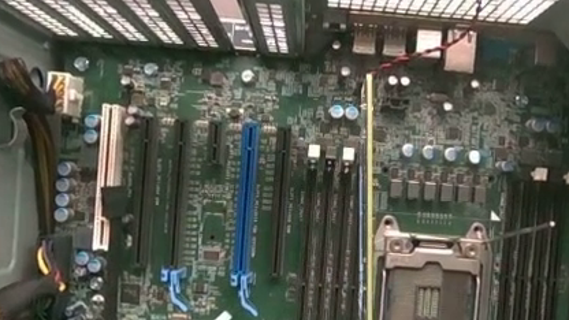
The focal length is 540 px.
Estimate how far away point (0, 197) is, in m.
0.28
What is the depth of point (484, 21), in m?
0.30
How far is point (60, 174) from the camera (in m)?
0.32
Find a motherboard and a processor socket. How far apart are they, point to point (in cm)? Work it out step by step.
Motherboard: at (235, 255), depth ≈ 32.3 cm
Processor socket: at (434, 282), depth ≈ 33.3 cm
Gap in the image plane ≈ 12.2 cm
Depth gap = 33.3 - 32.3 = 1.0 cm
Straight-line distance = √(gap in the image plane² + depth gap²) = √(12.2² + 1.0²) = 12.2 cm
